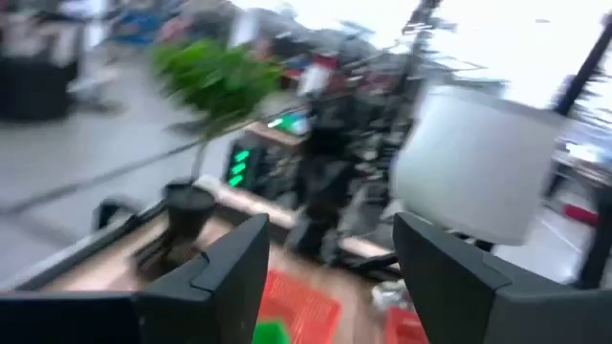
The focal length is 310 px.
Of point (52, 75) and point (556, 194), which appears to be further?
point (556, 194)

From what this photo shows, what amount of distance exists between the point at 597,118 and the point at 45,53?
735.6 cm

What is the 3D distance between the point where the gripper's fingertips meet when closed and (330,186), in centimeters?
58.7

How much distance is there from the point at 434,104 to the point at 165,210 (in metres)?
0.571

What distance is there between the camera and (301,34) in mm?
5114

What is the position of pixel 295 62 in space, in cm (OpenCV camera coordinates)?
(-20.5, -190.5, 525.7)

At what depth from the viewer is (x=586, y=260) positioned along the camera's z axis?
2.245 ft

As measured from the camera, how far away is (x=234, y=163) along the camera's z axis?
8.816ft

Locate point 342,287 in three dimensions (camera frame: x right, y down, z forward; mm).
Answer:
(80, 260, 714)

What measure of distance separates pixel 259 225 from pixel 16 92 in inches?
141.57

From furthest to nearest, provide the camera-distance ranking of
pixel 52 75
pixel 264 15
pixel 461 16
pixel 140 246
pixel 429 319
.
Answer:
pixel 264 15, pixel 461 16, pixel 52 75, pixel 140 246, pixel 429 319

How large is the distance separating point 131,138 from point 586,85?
11.941 feet

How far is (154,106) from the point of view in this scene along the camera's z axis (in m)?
4.528

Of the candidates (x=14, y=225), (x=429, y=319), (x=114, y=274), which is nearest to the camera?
(x=429, y=319)

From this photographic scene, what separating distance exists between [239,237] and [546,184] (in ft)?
1.773

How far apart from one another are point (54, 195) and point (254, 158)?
135.5cm

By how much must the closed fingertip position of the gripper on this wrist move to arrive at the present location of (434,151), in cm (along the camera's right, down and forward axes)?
(19.6, -5.7, 39.2)

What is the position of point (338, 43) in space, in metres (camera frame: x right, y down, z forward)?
(0.509, -2.156, 5.072)

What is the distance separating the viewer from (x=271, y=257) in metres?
0.734

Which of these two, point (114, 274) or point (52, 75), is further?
point (52, 75)

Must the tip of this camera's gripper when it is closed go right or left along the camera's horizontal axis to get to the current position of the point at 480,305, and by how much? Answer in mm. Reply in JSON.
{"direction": "right", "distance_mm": 25}

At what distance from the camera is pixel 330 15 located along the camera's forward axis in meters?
4.955

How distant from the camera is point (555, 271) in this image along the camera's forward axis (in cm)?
336.3

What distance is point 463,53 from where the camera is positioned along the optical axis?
453.5 cm

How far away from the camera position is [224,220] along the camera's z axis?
31.89 inches

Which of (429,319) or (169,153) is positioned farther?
(169,153)

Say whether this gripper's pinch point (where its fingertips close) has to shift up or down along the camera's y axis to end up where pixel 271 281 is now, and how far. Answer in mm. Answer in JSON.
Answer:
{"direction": "down", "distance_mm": 189}
